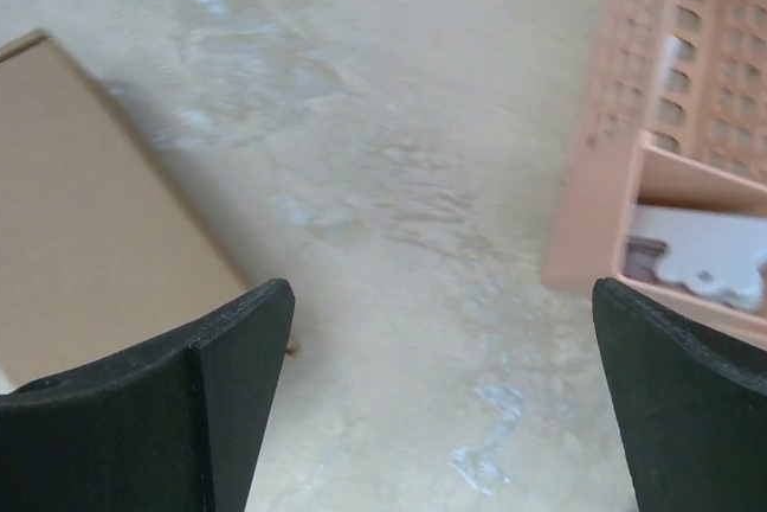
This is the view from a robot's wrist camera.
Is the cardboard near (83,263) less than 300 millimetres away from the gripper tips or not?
Yes.
